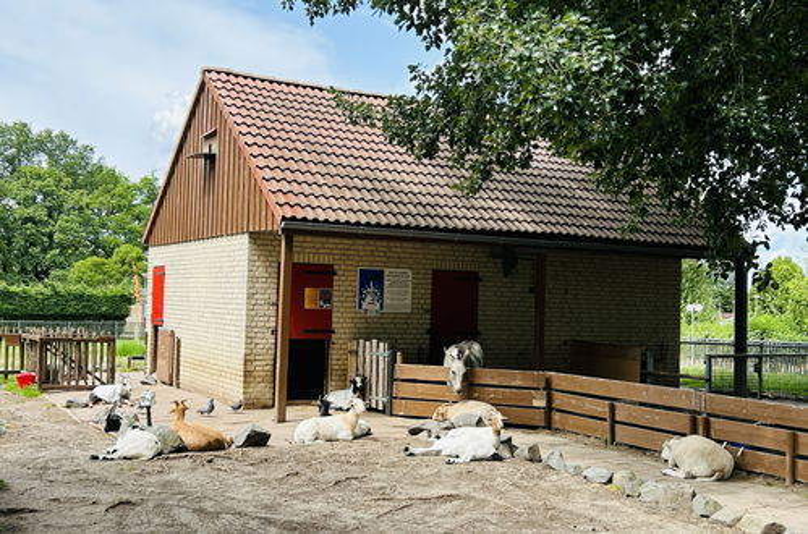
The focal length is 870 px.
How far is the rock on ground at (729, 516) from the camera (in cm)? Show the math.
Opposite edges: (709, 518), (745, 512)
True size ~ 35.7 cm
Size in the image = sqrt((745 - 709)**2 + (518 - 512)**2) = 36 px
Depth = focal length * true size / size in the image = 870 * 35.7 / 36 = 862.8 cm
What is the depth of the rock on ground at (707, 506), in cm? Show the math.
Opposite edges: (691, 505), (722, 506)
True size ~ 30.8 cm
Size in the image = sqrt((722 - 691)**2 + (506 - 505)**2) = 31 px
Depth = focal length * true size / size in the image = 870 * 30.8 / 31 = 864.4 cm
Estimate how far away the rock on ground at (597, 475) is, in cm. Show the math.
Opposite edges: (581, 472), (612, 477)
True size ~ 35.7 cm
Size in the image = sqrt((612 - 581)**2 + (477 - 472)**2) = 31 px
Depth = focal length * true size / size in the image = 870 * 35.7 / 31 = 1001.9 cm
